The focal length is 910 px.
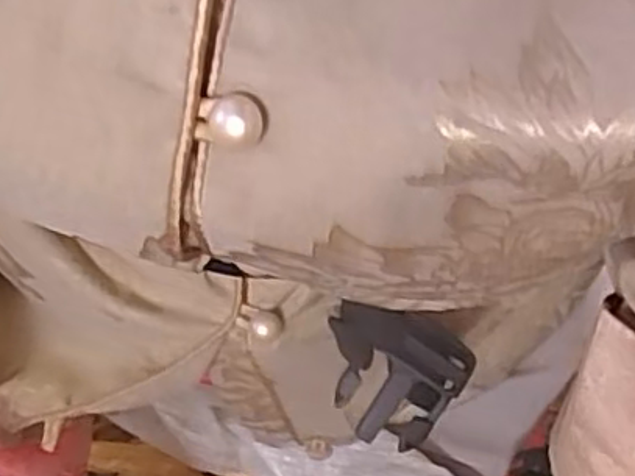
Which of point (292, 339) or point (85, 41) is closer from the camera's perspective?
point (85, 41)

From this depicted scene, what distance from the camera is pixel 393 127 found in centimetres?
18.4

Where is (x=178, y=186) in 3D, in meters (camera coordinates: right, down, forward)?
(-0.030, -0.011, 0.196)

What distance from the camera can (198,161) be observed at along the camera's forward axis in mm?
196

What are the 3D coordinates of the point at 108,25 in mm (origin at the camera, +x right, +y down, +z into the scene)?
(-45, -46, 191)

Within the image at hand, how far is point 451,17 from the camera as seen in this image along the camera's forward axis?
18.4 centimetres

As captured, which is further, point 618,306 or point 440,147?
point 618,306

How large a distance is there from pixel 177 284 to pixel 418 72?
0.17 metres

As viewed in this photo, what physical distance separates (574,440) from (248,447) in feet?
0.59

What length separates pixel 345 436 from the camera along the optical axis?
0.40 metres

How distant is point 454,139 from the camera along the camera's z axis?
0.18 metres

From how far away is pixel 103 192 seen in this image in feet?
0.65

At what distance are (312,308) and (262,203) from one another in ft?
0.48

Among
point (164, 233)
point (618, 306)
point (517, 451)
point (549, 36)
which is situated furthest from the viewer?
point (517, 451)

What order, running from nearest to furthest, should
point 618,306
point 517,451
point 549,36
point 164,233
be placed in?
point 549,36 → point 164,233 → point 618,306 → point 517,451

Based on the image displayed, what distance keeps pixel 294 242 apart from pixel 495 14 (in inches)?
2.52

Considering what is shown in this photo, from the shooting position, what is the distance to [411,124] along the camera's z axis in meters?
0.18

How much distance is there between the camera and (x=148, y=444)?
0.53 m

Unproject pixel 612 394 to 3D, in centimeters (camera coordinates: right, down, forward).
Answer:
(9.5, 5.1, 30.9)

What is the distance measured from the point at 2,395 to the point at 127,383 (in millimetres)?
57

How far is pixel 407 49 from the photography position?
185 millimetres

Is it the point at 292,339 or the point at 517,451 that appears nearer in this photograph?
the point at 292,339

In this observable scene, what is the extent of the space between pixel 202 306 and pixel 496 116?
0.18 meters
